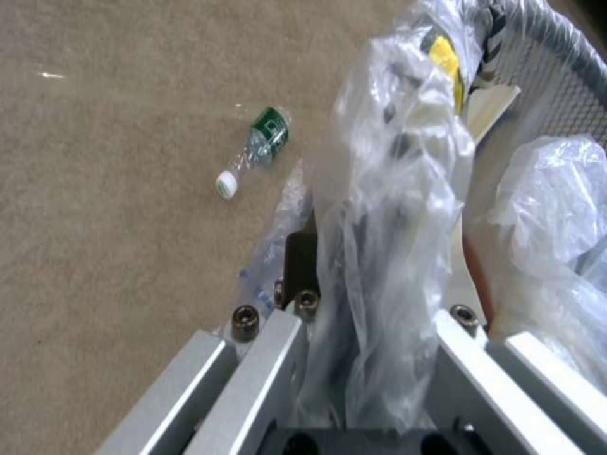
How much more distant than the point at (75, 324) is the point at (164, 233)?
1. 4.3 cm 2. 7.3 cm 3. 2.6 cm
2

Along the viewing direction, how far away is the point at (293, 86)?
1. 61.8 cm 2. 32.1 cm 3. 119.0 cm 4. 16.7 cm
1

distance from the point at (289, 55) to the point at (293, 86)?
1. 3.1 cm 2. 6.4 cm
2

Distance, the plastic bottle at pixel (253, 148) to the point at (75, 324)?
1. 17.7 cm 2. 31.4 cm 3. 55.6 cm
2

